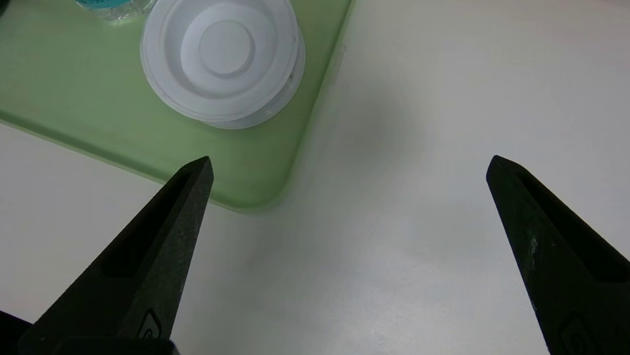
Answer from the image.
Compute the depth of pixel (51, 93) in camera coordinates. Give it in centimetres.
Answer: About 28.1 cm from the camera.
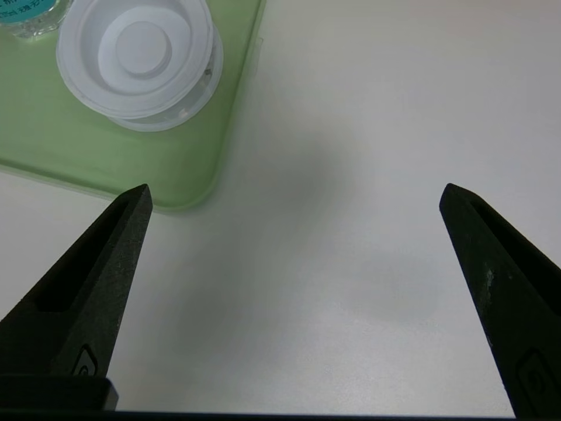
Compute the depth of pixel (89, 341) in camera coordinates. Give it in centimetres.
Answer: About 7.4 cm from the camera.
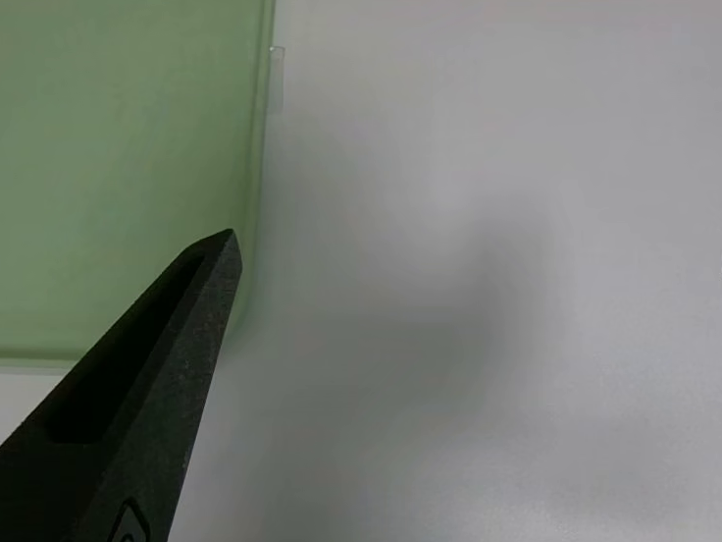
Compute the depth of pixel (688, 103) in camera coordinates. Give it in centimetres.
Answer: About 25.3 cm from the camera.
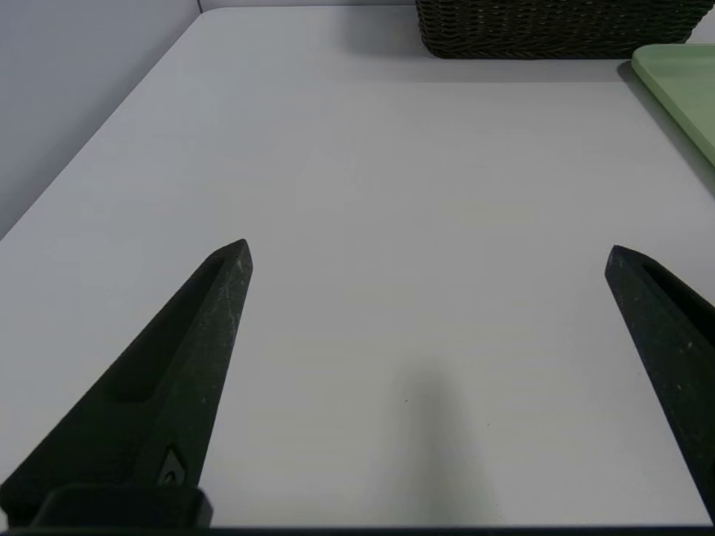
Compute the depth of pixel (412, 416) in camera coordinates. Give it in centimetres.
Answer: About 18.9 cm from the camera.
